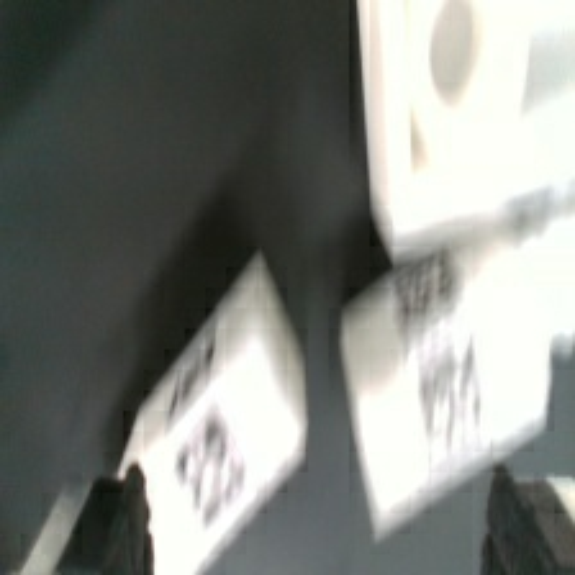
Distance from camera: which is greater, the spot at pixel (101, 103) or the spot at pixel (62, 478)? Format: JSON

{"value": "spot at pixel (62, 478)"}

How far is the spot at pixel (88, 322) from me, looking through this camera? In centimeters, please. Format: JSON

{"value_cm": 16.1}

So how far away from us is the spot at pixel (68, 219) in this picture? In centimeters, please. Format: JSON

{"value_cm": 15.3}

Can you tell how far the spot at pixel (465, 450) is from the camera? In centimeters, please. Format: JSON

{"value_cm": 14.0}

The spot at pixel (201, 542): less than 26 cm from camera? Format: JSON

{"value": true}

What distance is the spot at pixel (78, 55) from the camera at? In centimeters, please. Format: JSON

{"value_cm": 14.2}

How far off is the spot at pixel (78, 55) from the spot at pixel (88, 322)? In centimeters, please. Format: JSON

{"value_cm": 5.7}

